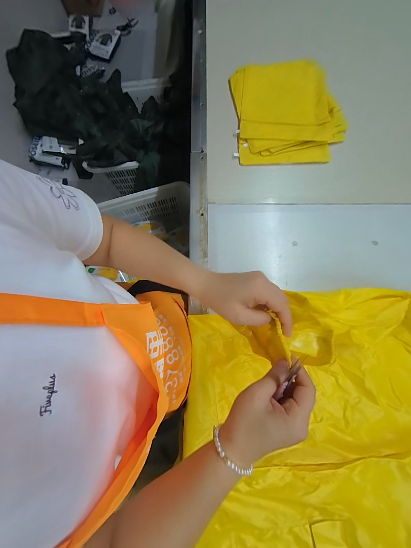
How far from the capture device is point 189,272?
28.2 cm

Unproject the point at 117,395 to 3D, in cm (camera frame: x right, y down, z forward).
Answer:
(-9.3, 12.7, 20.5)

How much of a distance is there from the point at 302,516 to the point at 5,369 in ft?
1.94

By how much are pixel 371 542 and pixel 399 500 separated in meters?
0.10

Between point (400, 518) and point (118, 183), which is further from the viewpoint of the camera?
point (118, 183)

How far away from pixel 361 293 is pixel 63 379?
48.7 cm

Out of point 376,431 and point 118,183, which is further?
point 118,183

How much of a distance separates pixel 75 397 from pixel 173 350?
0.21m

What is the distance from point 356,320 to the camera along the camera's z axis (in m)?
0.41

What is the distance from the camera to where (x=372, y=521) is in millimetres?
384

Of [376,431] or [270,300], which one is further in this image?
[376,431]

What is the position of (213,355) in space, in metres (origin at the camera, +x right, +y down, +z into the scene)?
(0.019, 0.192, 0.460)

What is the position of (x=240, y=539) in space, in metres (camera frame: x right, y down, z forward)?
(0.068, 0.520, 0.382)

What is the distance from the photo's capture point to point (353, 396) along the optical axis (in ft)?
1.41

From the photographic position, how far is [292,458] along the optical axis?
39.5 cm

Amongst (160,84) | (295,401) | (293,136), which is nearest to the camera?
(295,401)

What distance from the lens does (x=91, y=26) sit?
1.65 meters

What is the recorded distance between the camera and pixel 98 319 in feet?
0.61

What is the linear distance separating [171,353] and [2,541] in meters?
0.25

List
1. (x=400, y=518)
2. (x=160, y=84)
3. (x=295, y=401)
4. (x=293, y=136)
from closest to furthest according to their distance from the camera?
1. (x=295, y=401)
2. (x=400, y=518)
3. (x=293, y=136)
4. (x=160, y=84)

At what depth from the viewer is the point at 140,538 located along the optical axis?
193 mm

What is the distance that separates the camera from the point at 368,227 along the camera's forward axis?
1.772ft

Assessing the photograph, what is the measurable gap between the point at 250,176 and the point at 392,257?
1.455 ft
